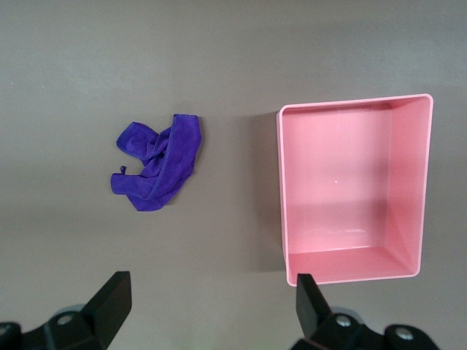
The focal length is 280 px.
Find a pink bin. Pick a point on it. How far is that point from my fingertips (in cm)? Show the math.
Where the fingertips would meet: at (216, 278), depth ≈ 16.4 cm
Pink bin: at (354, 156), depth ≈ 55.4 cm
Forward = object depth - fingertip depth = 55.4 - 16.4 = 39.0 cm
Right of the fingertips ≈ 24.5 cm
Down from the fingertips ≈ -9.9 cm
Distance = √(forward² + right² + down²) = √(39.0² + 24.5² + (-9.9)²) = 47.1 cm
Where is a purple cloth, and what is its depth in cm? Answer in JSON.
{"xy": [166, 153], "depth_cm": 51.5}
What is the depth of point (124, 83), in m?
0.522
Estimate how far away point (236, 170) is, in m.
0.563
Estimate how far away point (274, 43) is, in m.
0.507
